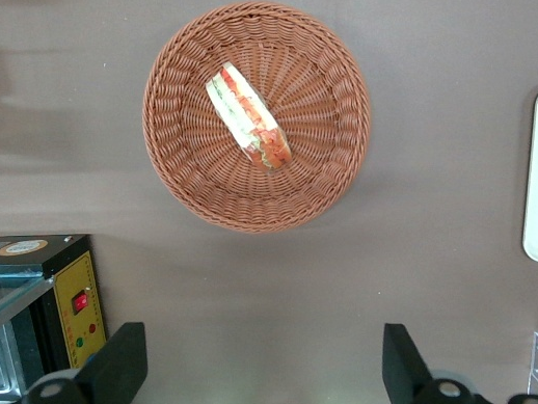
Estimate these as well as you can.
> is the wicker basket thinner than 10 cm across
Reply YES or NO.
NO
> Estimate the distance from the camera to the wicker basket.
Approximately 55.0 cm
